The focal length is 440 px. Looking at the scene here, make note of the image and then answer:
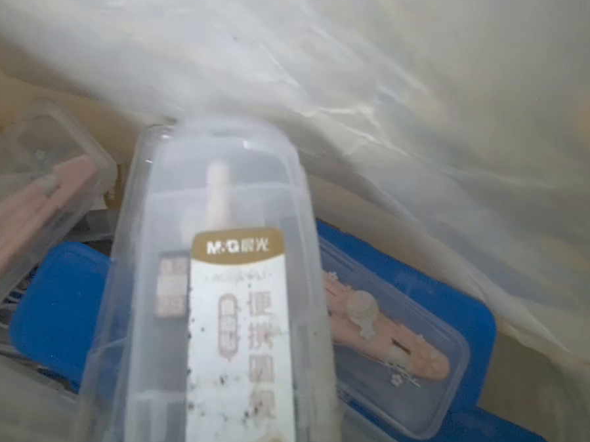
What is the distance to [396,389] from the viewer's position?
0.176 m

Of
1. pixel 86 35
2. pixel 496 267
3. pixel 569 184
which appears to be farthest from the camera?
pixel 496 267

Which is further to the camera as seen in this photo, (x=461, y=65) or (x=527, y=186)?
(x=527, y=186)

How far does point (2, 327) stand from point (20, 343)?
0.061 feet

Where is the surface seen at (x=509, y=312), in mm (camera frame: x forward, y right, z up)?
(182, 79, -33)

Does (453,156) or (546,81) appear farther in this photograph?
(453,156)

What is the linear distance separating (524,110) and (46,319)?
0.171 m

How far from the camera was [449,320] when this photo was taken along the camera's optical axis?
196 mm

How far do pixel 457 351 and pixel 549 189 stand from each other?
10.3cm

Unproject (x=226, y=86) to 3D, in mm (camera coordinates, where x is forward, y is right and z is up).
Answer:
(126, -20, 35)

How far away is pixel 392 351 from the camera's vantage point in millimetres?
178

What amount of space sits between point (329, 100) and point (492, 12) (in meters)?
0.047

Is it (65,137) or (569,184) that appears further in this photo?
(65,137)

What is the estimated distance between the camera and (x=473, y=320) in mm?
199

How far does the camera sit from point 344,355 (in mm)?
173

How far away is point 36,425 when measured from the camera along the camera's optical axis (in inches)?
6.49

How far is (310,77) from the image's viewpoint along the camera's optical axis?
10.8 centimetres

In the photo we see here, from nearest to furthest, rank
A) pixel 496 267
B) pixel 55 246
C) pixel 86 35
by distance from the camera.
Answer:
pixel 86 35
pixel 496 267
pixel 55 246

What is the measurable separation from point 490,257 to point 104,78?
0.141 meters

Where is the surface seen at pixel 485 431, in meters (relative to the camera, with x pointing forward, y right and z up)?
(0.209, 0.082, -0.088)

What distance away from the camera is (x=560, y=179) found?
9.8 centimetres

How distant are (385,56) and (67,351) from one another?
0.501 feet

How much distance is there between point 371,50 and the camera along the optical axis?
91 millimetres
